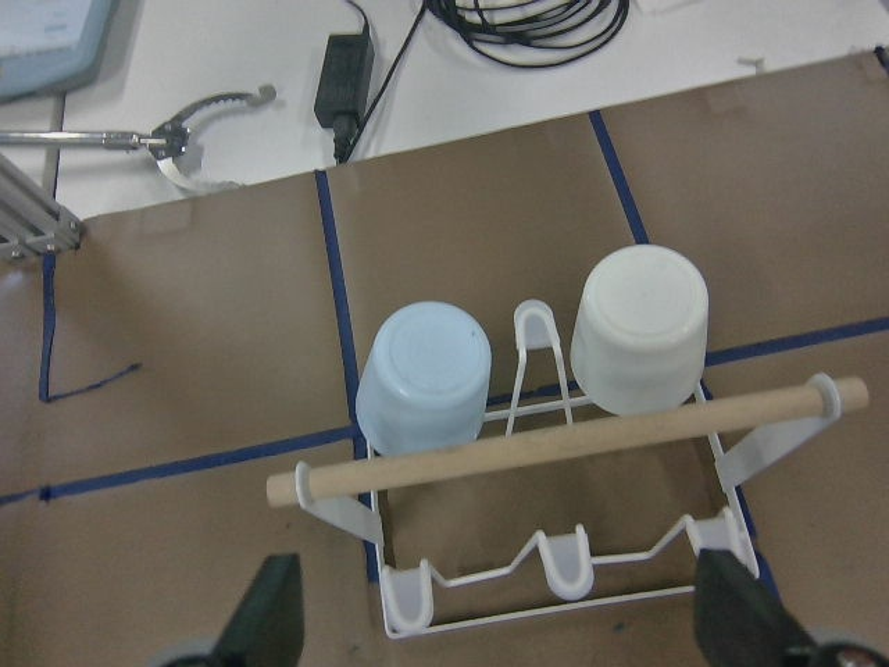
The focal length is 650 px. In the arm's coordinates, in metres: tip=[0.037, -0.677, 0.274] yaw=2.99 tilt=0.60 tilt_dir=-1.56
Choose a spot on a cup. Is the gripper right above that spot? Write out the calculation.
Cup: pixel (641, 330)
Where the gripper would land: (521, 628)
Error right in the picture ≈ 0.075 m
Error up in the picture ≈ 0.136 m
Picture right, in the arm's axes = (cos(yaw), sin(yaw)) = (cos(2.99), sin(2.99)) = (-0.989, 0.151)
Picture up, in the arm's axes = (-sin(yaw), cos(yaw)) = (-0.151, -0.989)
Move = error right × picture right + error up × picture up = 0.075 × (-0.989, 0.151) + 0.136 × (-0.151, -0.989) = (-0.095, -0.123) m
Target = tip + move = (0.037, -0.677) + (-0.095, -0.123) = (-0.058, -0.800) m
Distance to move = √((-0.095)² + (-0.123)²) = 0.155 m
Lined up (within 0.02 m)? 0.155 ≥ 0.02, so no
